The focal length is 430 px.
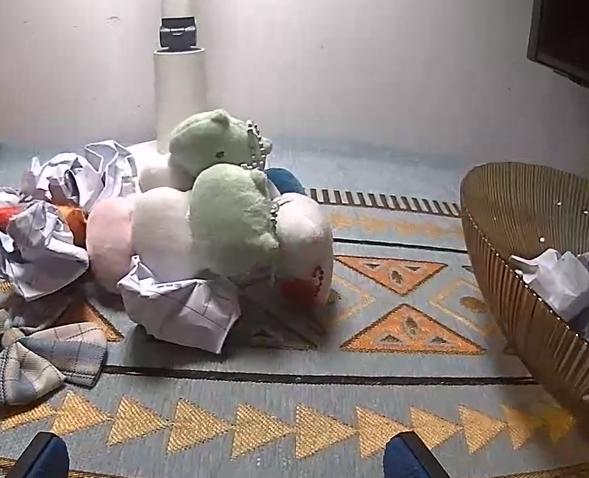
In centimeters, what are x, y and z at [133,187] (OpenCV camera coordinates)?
(-10.7, -3.7, 27.5)

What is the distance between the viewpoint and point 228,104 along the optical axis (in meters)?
0.433

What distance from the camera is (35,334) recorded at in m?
0.178

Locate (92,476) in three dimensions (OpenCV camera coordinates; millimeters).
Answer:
(-76, 90, 133)

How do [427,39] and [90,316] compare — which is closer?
[90,316]

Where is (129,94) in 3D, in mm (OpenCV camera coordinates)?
(-169, -162, 420)

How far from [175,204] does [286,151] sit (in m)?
0.261

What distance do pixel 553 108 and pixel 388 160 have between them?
0.230 metres

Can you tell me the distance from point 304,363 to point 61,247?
0.133 meters

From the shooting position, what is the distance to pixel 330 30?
40.1cm

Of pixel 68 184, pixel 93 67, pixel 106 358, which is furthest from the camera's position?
pixel 93 67

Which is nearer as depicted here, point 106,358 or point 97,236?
point 106,358

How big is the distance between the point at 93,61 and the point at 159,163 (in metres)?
0.270

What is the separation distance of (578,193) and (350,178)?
0.211 m

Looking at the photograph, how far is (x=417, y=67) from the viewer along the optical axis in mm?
420

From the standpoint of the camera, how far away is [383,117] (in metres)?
0.447

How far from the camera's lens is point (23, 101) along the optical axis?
15.92 inches

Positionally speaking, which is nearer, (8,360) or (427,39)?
(8,360)

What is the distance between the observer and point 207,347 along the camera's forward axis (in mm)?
193

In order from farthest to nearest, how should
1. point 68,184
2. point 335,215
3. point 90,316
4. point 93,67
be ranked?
point 93,67 → point 335,215 → point 68,184 → point 90,316

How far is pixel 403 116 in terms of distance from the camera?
0.447 metres

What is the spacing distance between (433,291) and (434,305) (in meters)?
0.014

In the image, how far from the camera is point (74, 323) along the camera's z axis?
19.3 cm
